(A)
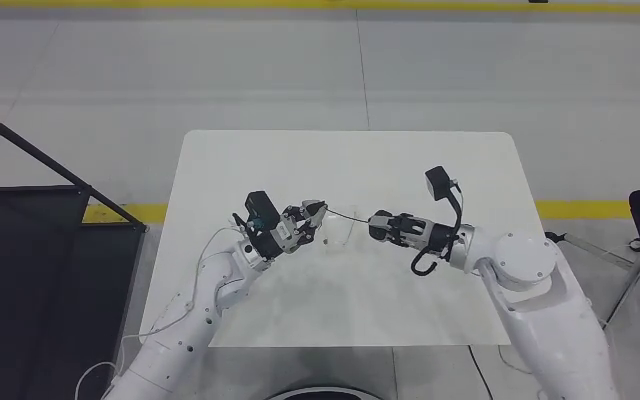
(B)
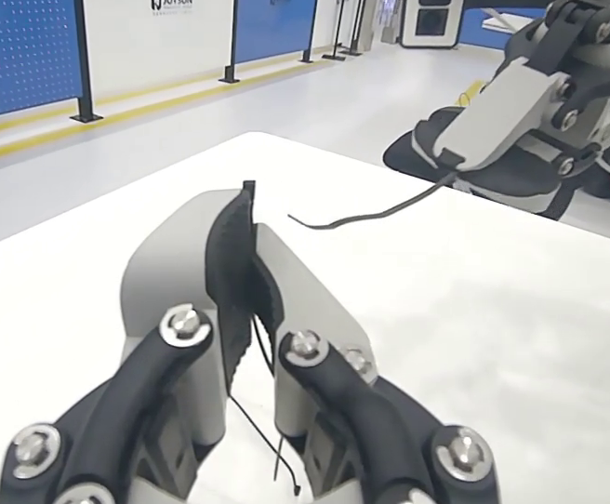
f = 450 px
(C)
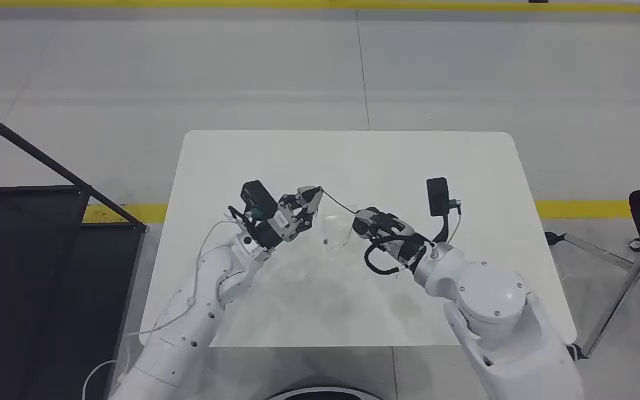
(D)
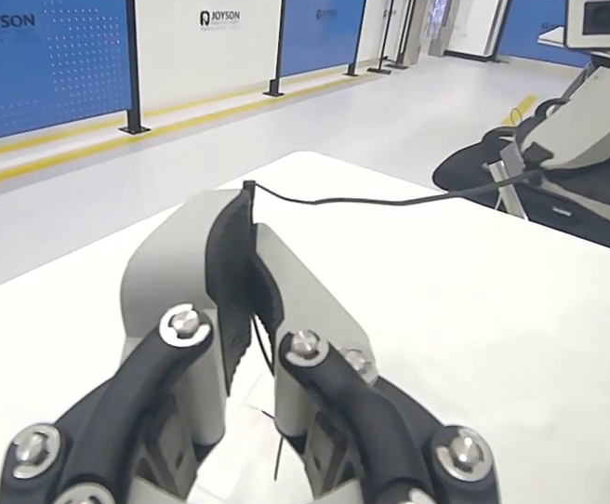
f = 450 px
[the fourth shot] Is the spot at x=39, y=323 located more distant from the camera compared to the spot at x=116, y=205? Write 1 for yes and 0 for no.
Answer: 0
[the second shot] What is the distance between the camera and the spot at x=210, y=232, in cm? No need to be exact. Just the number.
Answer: 11
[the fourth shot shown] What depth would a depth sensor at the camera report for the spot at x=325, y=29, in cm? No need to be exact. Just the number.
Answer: 373
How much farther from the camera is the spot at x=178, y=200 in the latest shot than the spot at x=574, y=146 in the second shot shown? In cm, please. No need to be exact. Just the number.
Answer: 163
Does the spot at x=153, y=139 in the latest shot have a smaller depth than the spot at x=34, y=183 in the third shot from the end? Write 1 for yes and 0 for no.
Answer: 0
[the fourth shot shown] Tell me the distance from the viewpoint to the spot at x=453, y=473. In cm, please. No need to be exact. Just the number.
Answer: 7
